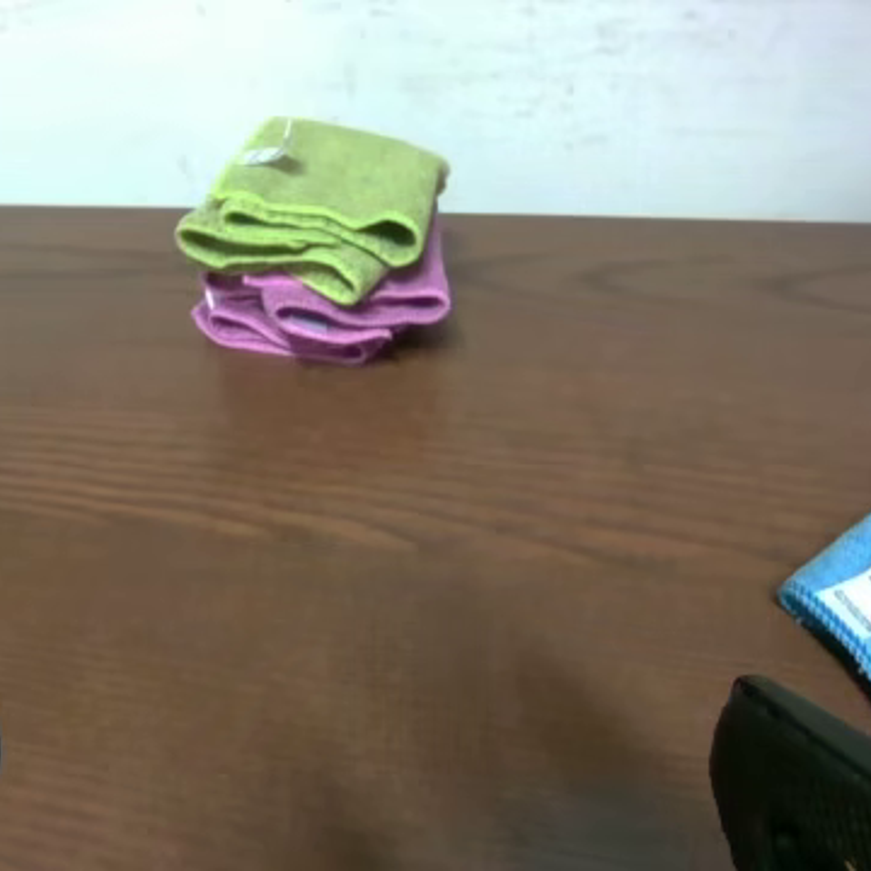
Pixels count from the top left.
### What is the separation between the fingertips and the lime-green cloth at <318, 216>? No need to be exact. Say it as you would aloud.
Thirty-three centimetres.

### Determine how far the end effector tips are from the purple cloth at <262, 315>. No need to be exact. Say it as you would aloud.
Thirty-five centimetres.

